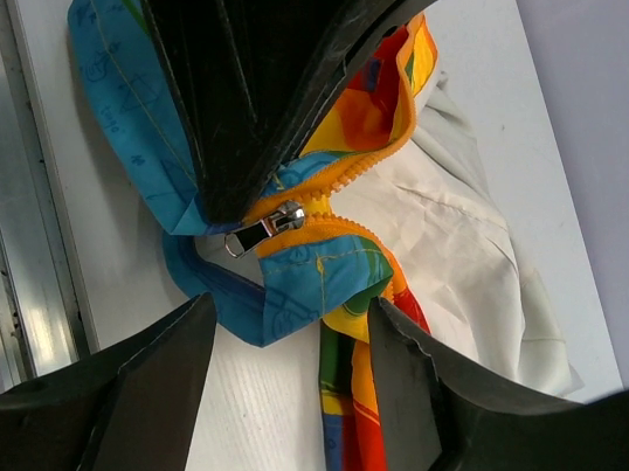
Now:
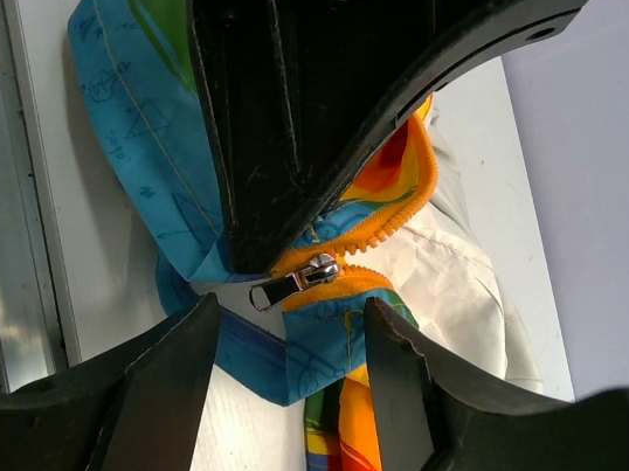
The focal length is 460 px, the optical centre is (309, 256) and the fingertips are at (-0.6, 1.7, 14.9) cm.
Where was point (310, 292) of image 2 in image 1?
[282, 238]
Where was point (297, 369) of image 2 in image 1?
[272, 311]
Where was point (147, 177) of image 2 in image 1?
[138, 146]
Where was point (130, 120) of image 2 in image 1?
[122, 96]
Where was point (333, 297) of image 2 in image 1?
[304, 243]
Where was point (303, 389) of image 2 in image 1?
[277, 329]
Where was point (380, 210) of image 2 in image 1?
[344, 158]
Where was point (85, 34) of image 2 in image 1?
[81, 20]
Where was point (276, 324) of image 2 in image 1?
[254, 271]
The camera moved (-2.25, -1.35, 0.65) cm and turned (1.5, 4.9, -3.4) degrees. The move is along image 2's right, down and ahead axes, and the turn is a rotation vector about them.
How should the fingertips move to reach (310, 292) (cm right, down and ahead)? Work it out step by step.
In image 1: (282, 238)
Lens distortion: small
Without the rotation = (282, 238) rotated by (-1.5, -4.9, 3.4) degrees = (243, 247)
Disparity in x = 243 − 310 = -67 px
Pixels from centre = 243 − 309 = -66 px
Depth = (focal length × move right − pixels from centre × move ahead) ÷ disparity = (460 × (-2.25) − (-66) × 0.65) ÷ (-67) = (-1035 − (-42.9)) ÷ (-67) = -992.1 ÷ (-67) = 14.8 cm
Right of the camera = (x − centre x) × depth ÷ focal length = (310 − 309) × 14.8 ÷ 460 = 0.0 cm
Down from the camera = (y − centre y) × depth ÷ focal length = (292 − 256) × 14.8 ÷ 460 = 1.2 cm
From the fingertips = (right, down, depth) − fingertips = (0.0, 1.2, 14.8) − (-0.6, 1.7, 14.9) = (0.6, -0.5, -0.1) cm
Between the fingers? yes
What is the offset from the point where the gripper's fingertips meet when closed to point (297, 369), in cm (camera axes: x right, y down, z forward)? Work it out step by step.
In image 1: (272, 311)
Lens distortion: small
Without the rotation = (272, 311) rotated by (-1.5, -4.9, 3.4) degrees = (228, 320)
Disparity in x = 228 − 297 = -69 px
Pixels from centre = 228 − 309 = -81 px
Depth = (focal length × move right − pixels from centre × move ahead) ÷ disparity = (460 × (-2.25) − (-81) × 0.65) ÷ (-69) = (-1035 − (-52.65)) ÷ (-69) = -982.35 ÷ (-69) = 14.2 cm
Right of the camera = (x − centre x) × depth ÷ focal length = (297 − 309) × 14.2 ÷ 460 = -0.4 cm
Down from the camera = (y − centre y) × depth ÷ focal length = (369 − 256) × 14.2 ÷ 460 = 3.5 cm
From the fingertips = (right, down, depth) − fingertips = (-0.4, 3.5, 14.2) − (-0.6, 1.7, 14.9) = (0.2, 1.8, -0.7) cm
Between the fingers? yes
